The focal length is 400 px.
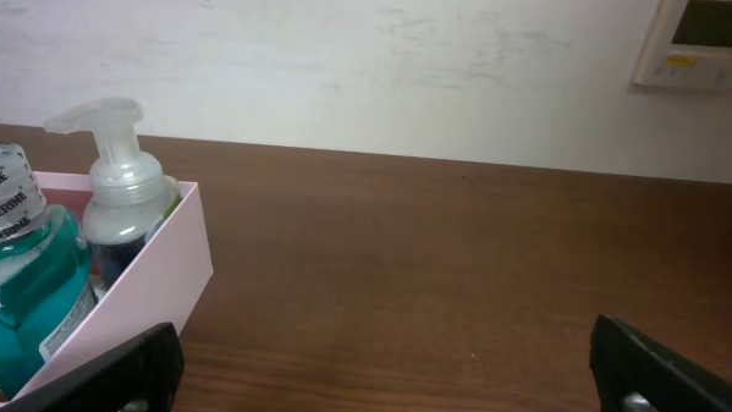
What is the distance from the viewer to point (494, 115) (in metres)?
0.57

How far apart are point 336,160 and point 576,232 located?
1.101 feet

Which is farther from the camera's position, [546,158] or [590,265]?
[546,158]

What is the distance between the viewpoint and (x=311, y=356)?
294 mm

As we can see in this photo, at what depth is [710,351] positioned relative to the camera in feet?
1.04

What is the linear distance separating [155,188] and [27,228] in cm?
10.3

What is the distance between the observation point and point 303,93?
58.2 centimetres

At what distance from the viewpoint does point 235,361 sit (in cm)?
28.8

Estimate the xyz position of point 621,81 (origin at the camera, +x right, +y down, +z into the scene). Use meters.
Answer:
(0.353, -0.172, 0.536)

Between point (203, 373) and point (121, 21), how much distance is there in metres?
0.52

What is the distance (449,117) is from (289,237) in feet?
1.01

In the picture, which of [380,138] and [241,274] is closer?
[241,274]

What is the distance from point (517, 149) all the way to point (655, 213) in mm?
197

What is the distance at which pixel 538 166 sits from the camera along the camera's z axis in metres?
0.61

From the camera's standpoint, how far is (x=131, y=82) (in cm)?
59.3

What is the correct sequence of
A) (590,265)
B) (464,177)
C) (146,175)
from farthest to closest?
1. (464,177)
2. (590,265)
3. (146,175)

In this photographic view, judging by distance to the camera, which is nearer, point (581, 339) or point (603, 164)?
point (581, 339)

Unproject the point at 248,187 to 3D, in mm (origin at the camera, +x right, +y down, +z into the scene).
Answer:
(-151, -24, 511)

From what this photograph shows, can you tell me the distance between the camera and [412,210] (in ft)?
1.57

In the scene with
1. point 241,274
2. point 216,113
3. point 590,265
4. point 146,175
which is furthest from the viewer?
point 216,113

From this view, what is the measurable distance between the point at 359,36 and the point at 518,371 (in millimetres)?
446

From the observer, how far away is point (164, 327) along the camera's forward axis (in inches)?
3.57

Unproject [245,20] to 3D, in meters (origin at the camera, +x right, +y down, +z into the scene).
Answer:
(-0.165, -0.254, 0.537)
